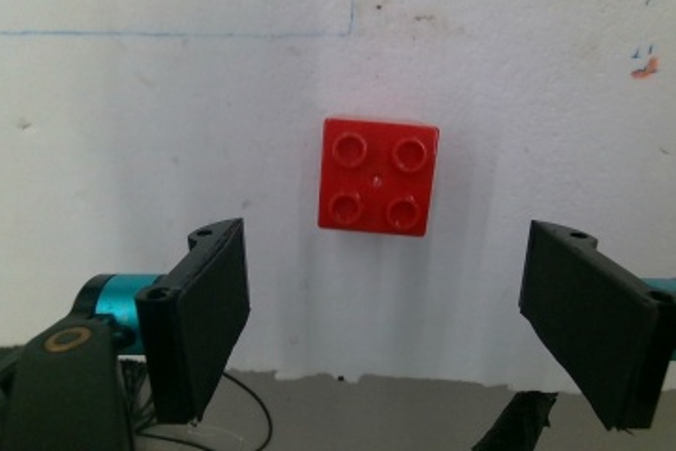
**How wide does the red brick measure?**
The estimated width of the red brick is 3.0 centimetres.

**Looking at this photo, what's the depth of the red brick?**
Along the camera's viewing axis, the red brick is 11.0 centimetres out.

